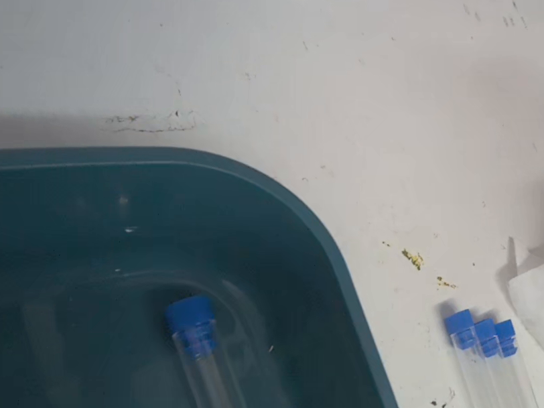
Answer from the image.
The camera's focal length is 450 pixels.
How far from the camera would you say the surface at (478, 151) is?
approximately 309 mm

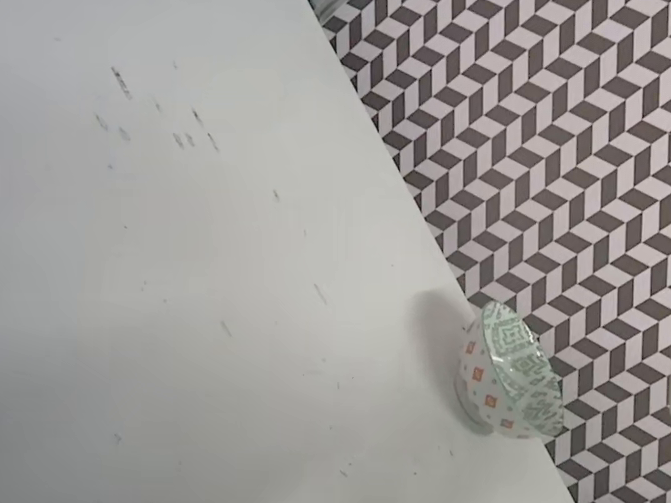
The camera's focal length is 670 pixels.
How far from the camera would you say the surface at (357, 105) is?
approximately 684 mm

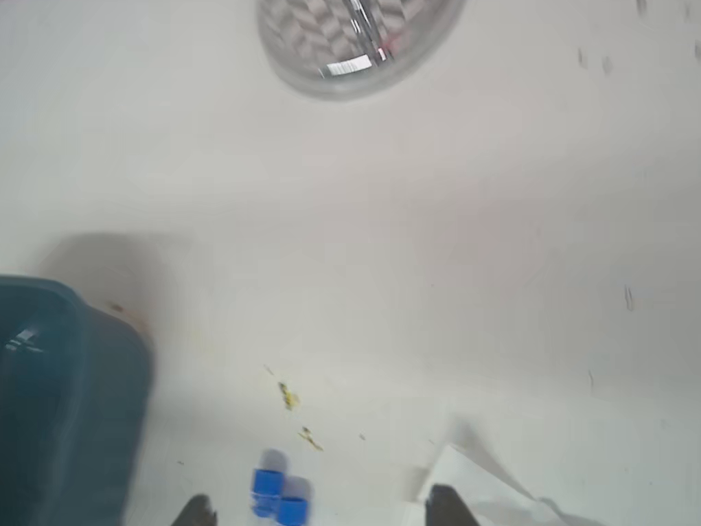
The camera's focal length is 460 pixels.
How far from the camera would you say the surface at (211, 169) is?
approximately 318 mm

